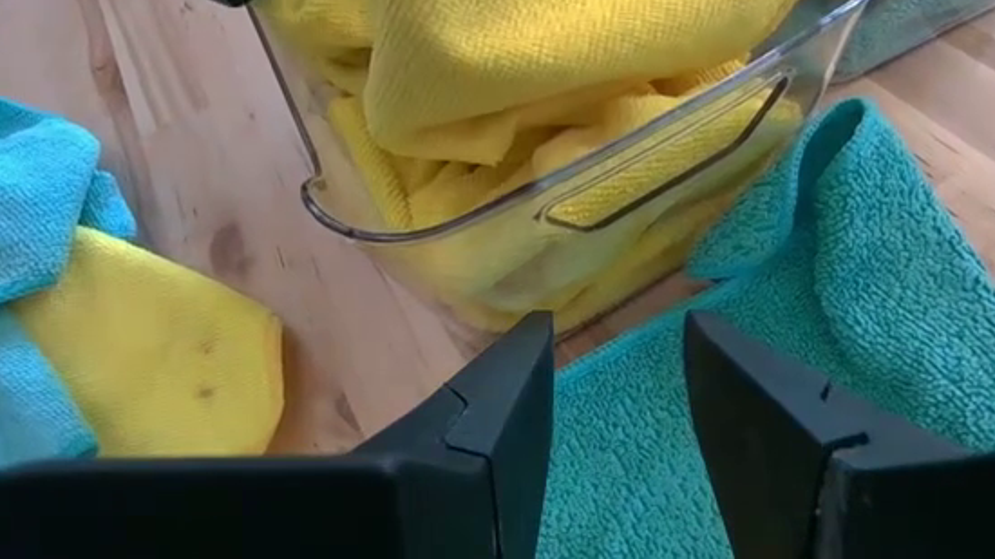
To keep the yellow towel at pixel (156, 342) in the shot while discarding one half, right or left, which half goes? Right
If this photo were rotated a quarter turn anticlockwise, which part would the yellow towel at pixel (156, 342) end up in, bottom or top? Bottom
